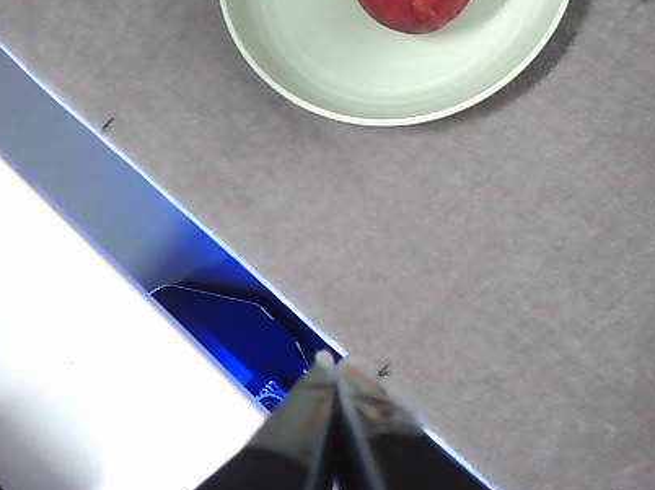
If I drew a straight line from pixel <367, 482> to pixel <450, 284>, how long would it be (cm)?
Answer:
approximately 30.4 centimetres
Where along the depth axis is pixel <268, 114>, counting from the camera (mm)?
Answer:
approximately 426 millimetres
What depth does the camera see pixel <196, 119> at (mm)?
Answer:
approximately 432 millimetres
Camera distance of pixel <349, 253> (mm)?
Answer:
approximately 403 millimetres
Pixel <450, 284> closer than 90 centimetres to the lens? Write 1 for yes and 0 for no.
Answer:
1
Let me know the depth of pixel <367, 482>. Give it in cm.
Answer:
approximately 9.3 centimetres
